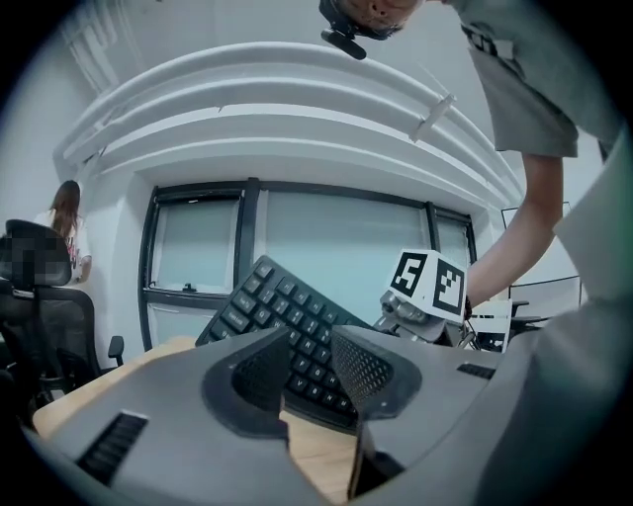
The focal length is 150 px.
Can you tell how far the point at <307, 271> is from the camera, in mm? 1046 mm.
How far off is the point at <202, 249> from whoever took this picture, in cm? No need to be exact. Depth: 94 cm.
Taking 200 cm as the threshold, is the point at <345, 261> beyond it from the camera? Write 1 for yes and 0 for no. 0
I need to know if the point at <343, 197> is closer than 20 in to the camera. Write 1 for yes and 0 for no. 0
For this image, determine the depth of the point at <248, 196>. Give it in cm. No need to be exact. 96 cm from the camera.
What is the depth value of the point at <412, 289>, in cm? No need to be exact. Estimated at 14 cm.
